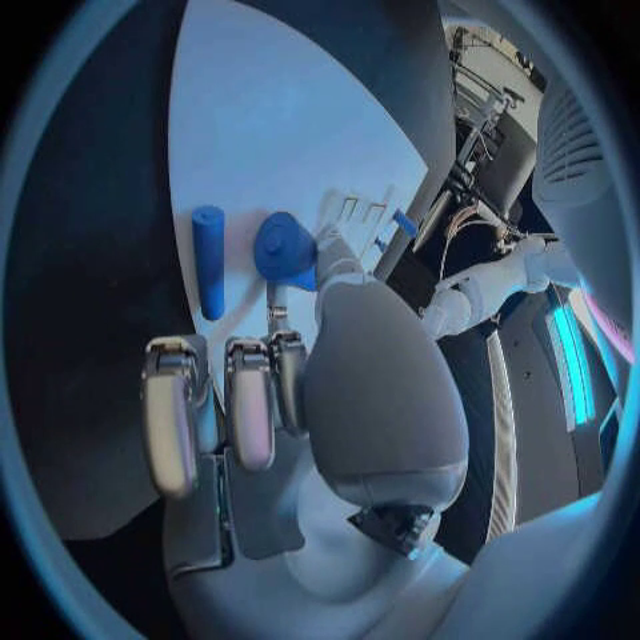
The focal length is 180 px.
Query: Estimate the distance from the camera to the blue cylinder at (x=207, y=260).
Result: Approximately 7.0 cm
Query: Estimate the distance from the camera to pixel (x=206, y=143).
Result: Approximately 5.2 cm
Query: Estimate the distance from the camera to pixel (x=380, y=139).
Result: Approximately 12.5 cm
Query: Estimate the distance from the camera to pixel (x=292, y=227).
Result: Approximately 10.3 cm
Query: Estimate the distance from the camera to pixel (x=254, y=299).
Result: Approximately 14.0 cm
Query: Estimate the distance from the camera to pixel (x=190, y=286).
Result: Approximately 8.7 cm
